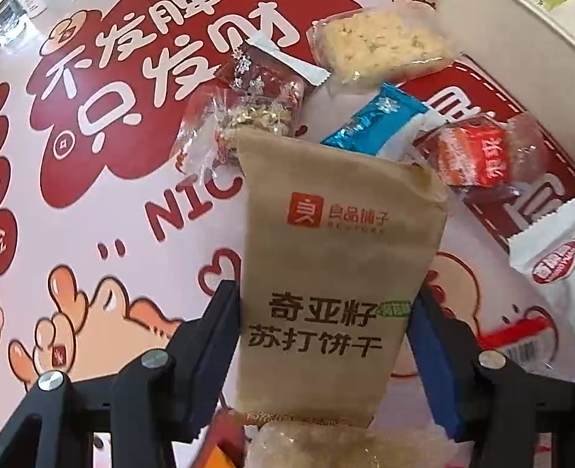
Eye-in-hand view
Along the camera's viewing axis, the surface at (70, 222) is 24.6 centimetres out.
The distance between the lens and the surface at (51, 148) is 27.4 centimetres.
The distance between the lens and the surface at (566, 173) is 20.7 centimetres.
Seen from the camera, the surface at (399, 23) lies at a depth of 23.0 centimetres.
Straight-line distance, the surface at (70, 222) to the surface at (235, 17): 22.9 centimetres.
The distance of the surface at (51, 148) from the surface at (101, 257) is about 12.8 centimetres.
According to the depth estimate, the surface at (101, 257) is 23.3 centimetres from the camera.
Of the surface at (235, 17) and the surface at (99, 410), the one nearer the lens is the surface at (99, 410).
